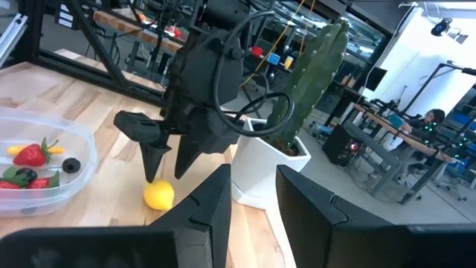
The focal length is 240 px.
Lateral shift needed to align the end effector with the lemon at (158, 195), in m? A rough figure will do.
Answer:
left by 0.13 m
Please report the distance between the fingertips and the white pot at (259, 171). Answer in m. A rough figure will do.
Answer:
0.34 m
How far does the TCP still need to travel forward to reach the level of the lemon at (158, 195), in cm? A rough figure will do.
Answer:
21 cm
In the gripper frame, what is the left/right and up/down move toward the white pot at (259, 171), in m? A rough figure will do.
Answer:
right by 0.03 m, then down by 0.17 m
